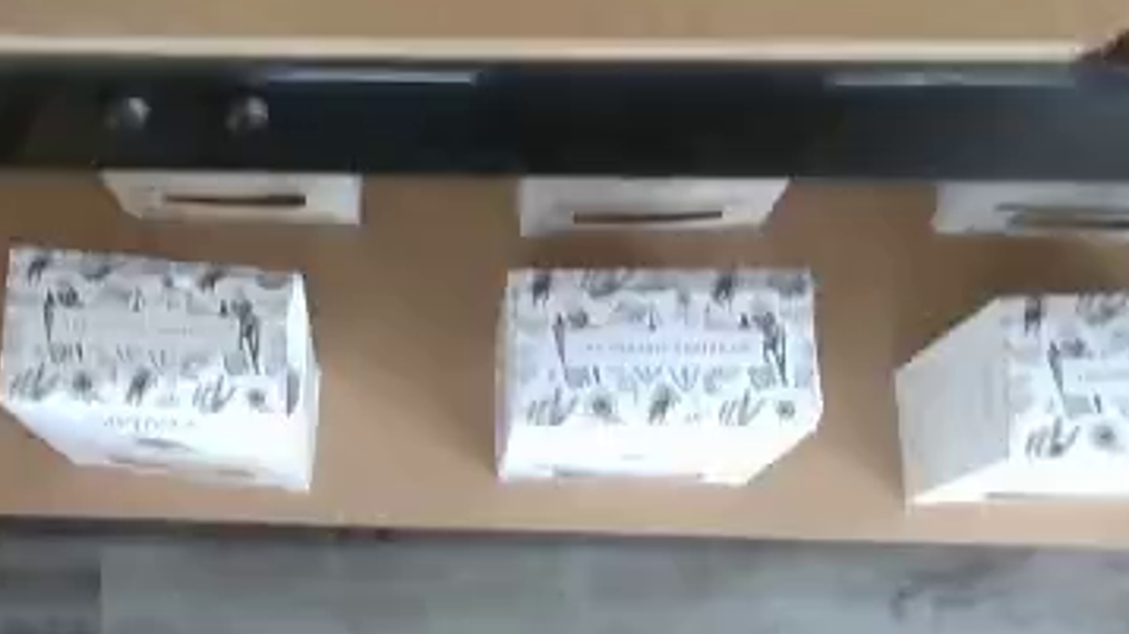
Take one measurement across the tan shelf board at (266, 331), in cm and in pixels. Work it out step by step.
Actual size ≈ 15.4 cm
Opposite edges: (262, 522), (269, 228)
Apparent size = √((269 − 262)² + (522 − 228)²) = 294 px
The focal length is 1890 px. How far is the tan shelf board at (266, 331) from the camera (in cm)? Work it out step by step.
Distance from the camera = focal length × actual size / apparent size = 1890 × 15.4 / 294 = 99.0 cm
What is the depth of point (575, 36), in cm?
29.9
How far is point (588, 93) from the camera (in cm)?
31.9
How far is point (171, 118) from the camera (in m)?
0.331
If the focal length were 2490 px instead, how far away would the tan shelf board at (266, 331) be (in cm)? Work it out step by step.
Distance from the camera = focal length × actual size / apparent size = 2490 × 15.4 / 294 = 130.4 cm
